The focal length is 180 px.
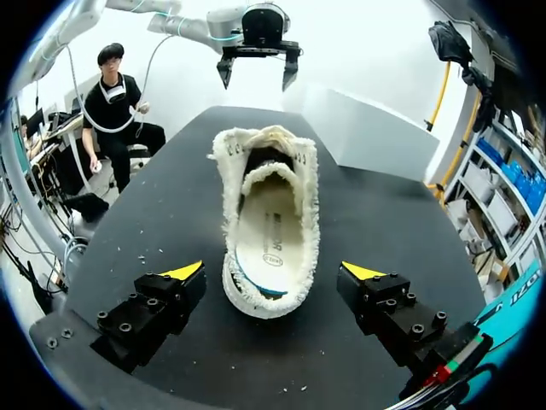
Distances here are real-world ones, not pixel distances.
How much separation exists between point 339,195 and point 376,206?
72 mm

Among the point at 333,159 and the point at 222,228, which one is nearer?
the point at 222,228

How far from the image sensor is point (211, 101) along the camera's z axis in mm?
1337

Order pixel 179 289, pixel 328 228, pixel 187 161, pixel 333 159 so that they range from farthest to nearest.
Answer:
1. pixel 333 159
2. pixel 187 161
3. pixel 328 228
4. pixel 179 289

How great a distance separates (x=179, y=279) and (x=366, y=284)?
89 millimetres

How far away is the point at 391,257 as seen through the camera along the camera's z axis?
0.627ft

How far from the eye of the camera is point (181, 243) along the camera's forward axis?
0.171 m

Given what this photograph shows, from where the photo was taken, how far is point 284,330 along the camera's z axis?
12.3 cm

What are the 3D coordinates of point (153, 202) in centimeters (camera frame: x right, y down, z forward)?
(-16.1, 0.0, 20.7)

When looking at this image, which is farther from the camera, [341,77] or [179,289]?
[341,77]

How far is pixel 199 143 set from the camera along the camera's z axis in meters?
0.346

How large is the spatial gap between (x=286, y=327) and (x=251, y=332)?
30 mm

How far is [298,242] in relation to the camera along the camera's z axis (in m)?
0.163

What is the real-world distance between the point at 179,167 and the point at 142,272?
0.618ft

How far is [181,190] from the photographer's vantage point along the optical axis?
0.232 meters

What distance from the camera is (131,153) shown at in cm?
152.8

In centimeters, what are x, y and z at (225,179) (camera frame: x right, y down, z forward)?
(-3.7, -1.8, 13.7)

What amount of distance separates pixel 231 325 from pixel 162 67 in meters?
1.819

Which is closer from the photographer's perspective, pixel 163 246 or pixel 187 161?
pixel 163 246

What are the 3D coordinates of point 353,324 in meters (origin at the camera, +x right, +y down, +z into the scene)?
(0.076, 0.114, 0.128)

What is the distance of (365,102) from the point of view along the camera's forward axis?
256 mm

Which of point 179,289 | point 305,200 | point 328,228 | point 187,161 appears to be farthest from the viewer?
point 187,161

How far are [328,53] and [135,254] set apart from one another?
161.8 cm
